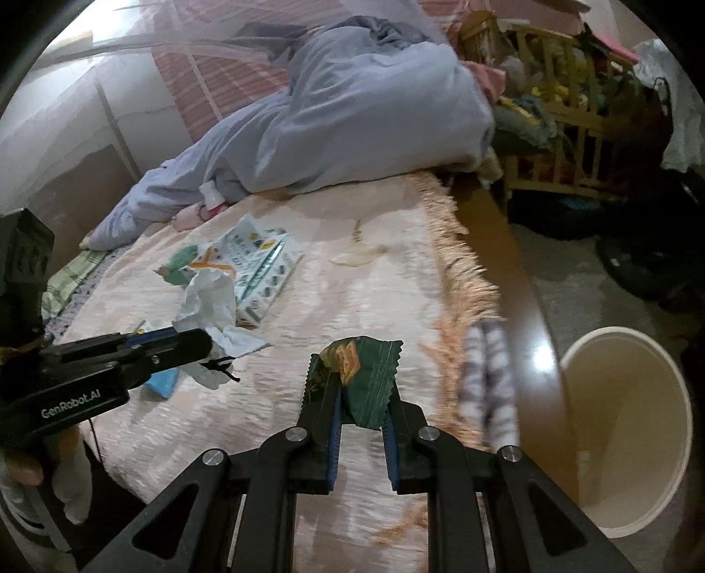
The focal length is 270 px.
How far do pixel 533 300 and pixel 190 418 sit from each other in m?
0.345

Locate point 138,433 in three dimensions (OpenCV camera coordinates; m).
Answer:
(-0.257, 0.143, 0.222)

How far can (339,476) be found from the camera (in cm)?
15.5

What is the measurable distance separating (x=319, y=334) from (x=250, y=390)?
80mm

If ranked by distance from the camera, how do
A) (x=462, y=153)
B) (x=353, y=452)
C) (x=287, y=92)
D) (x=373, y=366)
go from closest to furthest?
(x=373, y=366) < (x=353, y=452) < (x=462, y=153) < (x=287, y=92)

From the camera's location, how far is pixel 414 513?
0.124 metres

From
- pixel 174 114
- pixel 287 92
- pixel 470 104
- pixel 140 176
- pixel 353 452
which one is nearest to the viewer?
pixel 353 452

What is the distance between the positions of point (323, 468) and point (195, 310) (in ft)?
0.421

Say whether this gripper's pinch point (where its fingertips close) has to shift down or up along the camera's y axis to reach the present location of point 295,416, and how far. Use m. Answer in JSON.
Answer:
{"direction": "down", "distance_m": 0.040}

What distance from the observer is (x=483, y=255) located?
10.19 inches

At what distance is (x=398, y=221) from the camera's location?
12.00 inches

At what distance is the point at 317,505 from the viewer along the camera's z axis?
0.143 metres

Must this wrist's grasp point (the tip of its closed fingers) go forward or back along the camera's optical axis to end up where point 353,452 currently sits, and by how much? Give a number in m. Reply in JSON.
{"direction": "forward", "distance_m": 0.035}

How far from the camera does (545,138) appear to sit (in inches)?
13.39

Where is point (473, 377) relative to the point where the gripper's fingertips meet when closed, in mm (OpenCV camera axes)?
(75, 5, 29)

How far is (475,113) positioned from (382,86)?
12.3 cm

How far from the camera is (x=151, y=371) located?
0.357ft

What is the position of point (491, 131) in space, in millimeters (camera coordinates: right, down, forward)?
(186, -247, 274)

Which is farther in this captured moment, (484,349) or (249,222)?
(249,222)

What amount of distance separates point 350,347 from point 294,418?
11.1 cm

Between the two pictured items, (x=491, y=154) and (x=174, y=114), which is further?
(x=174, y=114)

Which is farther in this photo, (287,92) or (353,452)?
(287,92)

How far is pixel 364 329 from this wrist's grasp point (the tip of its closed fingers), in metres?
0.099

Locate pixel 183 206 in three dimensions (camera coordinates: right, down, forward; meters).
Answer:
(-0.478, -0.296, 0.611)

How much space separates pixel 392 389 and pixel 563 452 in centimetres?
14.8

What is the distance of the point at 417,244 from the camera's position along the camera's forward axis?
27.1 centimetres

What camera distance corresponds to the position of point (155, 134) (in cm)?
123.9
